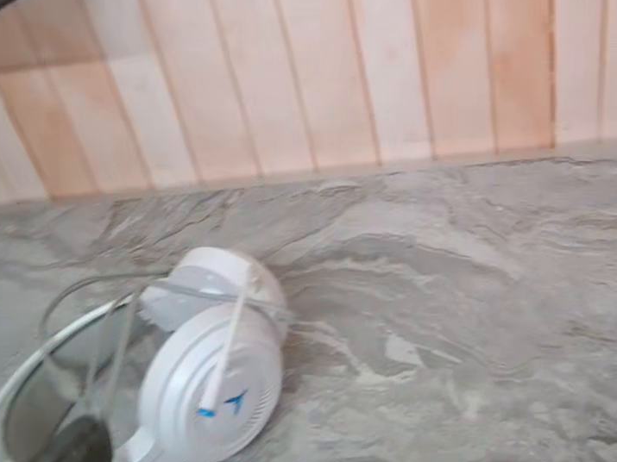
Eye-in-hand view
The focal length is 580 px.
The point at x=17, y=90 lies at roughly 71 centimeters from the camera.
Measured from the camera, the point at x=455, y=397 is 43 centimeters away.
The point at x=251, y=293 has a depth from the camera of 43 centimeters.
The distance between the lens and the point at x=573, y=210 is 52 centimeters.
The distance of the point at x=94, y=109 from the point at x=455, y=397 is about 51 centimeters.
